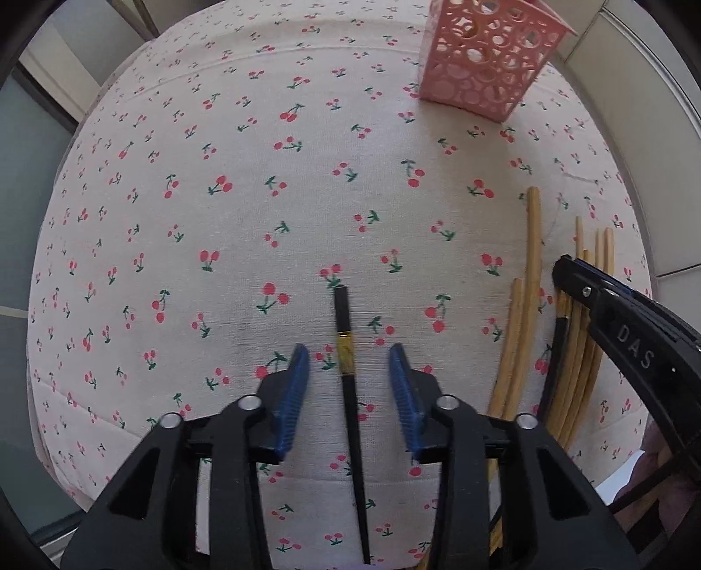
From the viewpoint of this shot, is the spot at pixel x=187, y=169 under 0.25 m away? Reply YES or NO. YES.
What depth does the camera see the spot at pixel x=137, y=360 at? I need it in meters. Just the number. 0.120
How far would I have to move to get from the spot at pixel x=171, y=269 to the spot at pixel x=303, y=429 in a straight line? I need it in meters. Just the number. 0.112
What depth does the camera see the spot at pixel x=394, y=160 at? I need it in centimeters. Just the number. 14.0
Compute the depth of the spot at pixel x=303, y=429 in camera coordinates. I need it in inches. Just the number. 4.6
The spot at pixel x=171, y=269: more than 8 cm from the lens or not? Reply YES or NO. YES.
